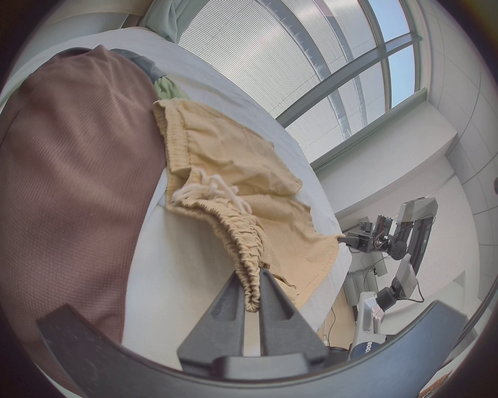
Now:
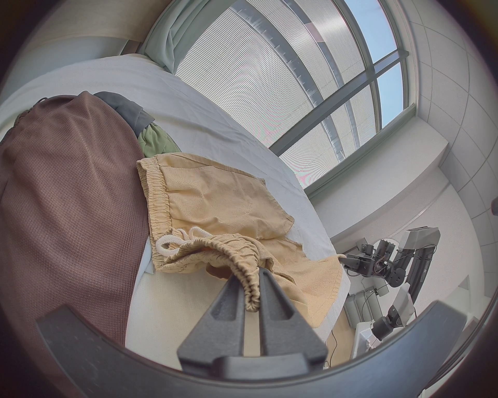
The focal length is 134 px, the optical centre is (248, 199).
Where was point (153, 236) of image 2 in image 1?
[171, 167]
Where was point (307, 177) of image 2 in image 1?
[311, 153]
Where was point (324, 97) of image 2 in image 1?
[331, 71]
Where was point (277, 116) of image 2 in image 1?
[283, 88]
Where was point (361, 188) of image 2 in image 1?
[366, 166]
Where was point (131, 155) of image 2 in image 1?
[147, 98]
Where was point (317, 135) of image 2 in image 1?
[323, 111]
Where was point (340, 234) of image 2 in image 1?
[343, 212]
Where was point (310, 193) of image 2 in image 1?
[314, 169]
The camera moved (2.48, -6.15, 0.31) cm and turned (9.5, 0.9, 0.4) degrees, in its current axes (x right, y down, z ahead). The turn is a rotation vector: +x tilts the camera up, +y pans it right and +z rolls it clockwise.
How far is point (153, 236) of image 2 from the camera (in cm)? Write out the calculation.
Same point in image 1: (171, 167)
Lens distortion: too large to triangulate
Estimated depth ≈ 14.6 cm
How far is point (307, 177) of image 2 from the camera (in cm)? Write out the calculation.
Same point in image 1: (311, 153)
Lens distortion: too large to triangulate
Estimated depth ≈ 192.6 cm
